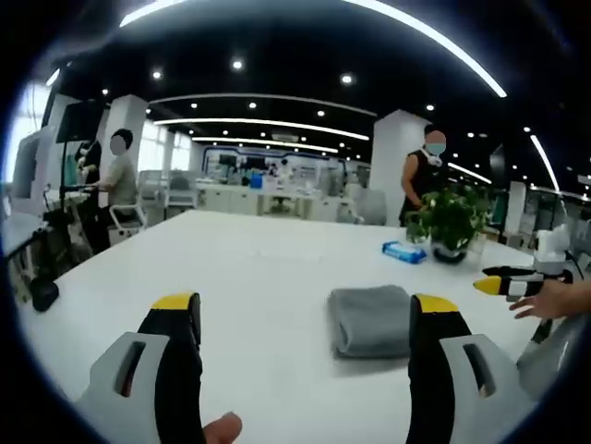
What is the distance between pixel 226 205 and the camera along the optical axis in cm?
261.9

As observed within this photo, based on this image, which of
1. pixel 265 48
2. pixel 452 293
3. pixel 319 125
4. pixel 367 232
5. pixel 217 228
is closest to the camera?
pixel 452 293

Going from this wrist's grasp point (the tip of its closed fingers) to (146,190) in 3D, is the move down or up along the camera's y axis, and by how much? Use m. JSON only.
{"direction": "up", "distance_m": 0.398}

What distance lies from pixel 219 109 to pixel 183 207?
3229mm

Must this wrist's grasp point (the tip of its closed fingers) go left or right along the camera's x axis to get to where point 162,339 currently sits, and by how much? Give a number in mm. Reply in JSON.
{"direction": "left", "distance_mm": 56}

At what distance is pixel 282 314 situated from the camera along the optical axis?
32.2 cm

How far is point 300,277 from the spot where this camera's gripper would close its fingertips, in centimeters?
36.3

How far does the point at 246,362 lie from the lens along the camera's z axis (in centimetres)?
19.8

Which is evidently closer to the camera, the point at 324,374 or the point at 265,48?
the point at 324,374

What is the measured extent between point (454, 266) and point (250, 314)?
2.462 ft

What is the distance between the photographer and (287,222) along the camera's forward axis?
1.076 m

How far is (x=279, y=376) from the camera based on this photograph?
0.184 metres

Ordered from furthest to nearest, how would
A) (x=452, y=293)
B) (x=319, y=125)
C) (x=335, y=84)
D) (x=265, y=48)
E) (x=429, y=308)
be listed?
(x=319, y=125) → (x=335, y=84) → (x=265, y=48) → (x=452, y=293) → (x=429, y=308)

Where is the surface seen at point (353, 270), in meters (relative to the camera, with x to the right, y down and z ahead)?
(0.145, 0.162, 0.543)

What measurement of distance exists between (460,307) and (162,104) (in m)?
5.739

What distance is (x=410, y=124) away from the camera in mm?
3221

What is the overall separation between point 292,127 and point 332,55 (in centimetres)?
305.7

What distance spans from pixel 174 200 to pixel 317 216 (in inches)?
82.58

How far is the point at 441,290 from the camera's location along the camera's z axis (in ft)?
1.367

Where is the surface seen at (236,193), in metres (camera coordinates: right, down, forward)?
(-0.939, -0.296, 2.647)

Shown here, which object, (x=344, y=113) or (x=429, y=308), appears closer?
(x=429, y=308)

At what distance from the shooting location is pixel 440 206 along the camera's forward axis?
0.646 m

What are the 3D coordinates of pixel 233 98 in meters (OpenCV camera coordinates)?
(-1.589, -2.623, 3.667)

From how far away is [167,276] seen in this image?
1.165ft

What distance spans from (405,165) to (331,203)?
58.33 inches

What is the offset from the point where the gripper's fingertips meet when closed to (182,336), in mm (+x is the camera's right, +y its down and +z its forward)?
(-47, 0, -67)

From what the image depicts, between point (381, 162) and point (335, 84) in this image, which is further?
point (381, 162)
